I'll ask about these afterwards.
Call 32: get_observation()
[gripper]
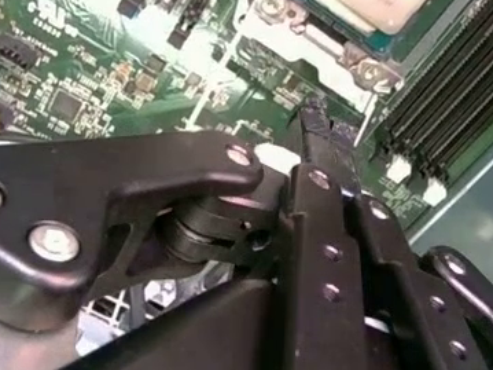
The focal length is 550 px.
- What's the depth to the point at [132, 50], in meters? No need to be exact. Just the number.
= 0.22
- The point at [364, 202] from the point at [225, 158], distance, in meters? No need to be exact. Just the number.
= 0.04
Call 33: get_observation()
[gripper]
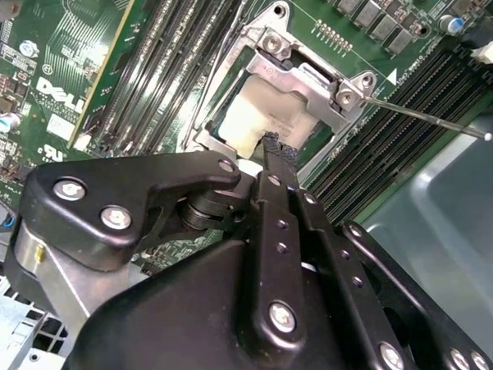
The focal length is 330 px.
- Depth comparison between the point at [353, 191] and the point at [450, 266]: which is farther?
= point at [353, 191]
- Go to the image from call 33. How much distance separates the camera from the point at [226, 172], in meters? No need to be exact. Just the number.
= 0.11
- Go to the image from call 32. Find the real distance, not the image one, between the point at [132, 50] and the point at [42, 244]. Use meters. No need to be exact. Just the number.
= 0.17
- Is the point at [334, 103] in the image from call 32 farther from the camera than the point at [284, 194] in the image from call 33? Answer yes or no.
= yes
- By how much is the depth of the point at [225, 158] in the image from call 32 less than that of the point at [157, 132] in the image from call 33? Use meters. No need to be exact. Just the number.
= 0.07
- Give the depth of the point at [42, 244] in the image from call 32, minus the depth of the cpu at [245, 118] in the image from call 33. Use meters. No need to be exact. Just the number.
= -0.10
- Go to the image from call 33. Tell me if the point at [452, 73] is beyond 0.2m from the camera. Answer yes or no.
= no
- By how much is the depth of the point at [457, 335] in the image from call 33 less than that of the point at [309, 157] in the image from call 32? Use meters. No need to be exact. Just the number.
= 0.05
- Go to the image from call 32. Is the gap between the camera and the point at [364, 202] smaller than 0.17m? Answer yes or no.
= yes
